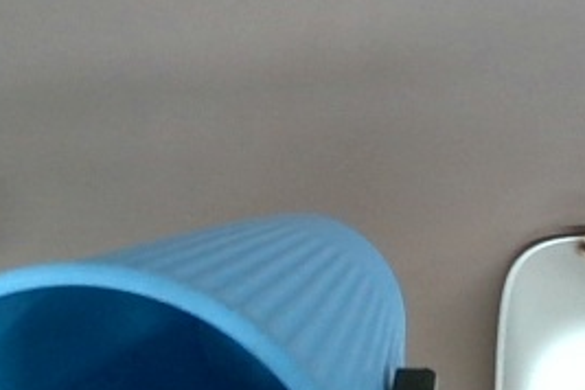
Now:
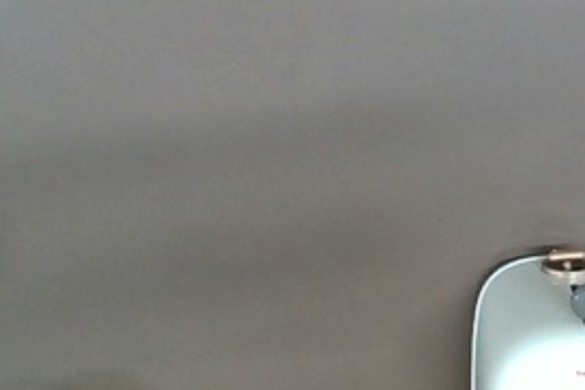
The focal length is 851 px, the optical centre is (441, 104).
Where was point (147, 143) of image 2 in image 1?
[165, 106]
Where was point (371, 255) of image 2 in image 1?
[397, 229]
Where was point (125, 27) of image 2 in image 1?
out of view
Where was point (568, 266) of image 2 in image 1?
out of view
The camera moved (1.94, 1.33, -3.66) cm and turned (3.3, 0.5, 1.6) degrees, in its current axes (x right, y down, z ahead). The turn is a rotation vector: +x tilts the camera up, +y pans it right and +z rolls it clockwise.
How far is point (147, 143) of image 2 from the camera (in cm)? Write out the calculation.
Same point in image 1: (165, 106)
Lens distortion: small
Without the rotation = (165, 106) rotated by (-3.3, -0.5, -1.6) degrees = (157, 163)
Shift in y = 163 - 143 = 20 px
Pixels from centre = 163 - 104 = 59 px
Depth = (focal length * move down - pixels from centre * move ahead) / shift = (851 * 1.33 - 59 * (-3.66)) / 20 = (1131.83 - (-215.94)) / 20 = 1347.77 / 20 = 67.4 cm
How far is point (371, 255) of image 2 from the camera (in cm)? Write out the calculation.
Same point in image 1: (397, 229)
Lens distortion: small
Without the rotation = (397, 229) rotated by (-3.3, -0.5, -1.6) degrees = (393, 281)
Shift in y = 281 - 255 = 26 px
Pixels from centre = 281 - 104 = 177 px
Depth = (focal length * move down - pixels from centre * move ahead) / shift = (851 * 1.33 - 177 * (-3.66)) / 26 = (1131.83 - (-647.82)) / 26 = 1779.65 / 26 = 68.4 cm
